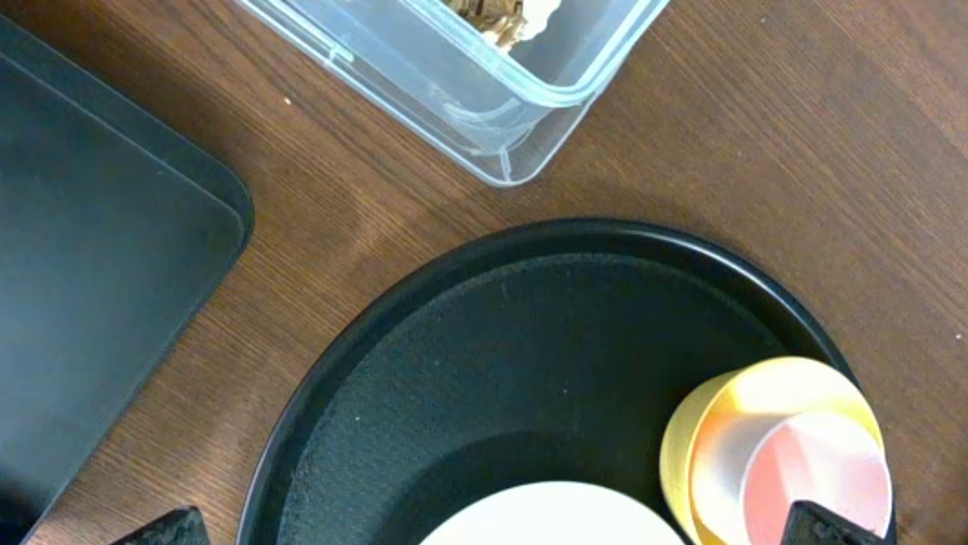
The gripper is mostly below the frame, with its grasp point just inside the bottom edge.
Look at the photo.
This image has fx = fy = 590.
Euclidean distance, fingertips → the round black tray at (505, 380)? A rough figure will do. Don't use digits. twenty-one centimetres
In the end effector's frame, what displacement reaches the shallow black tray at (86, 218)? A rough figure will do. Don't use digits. left eighteen centimetres, up zero centimetres and forward eighteen centimetres
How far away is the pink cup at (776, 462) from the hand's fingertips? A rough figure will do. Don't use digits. nineteen centimetres
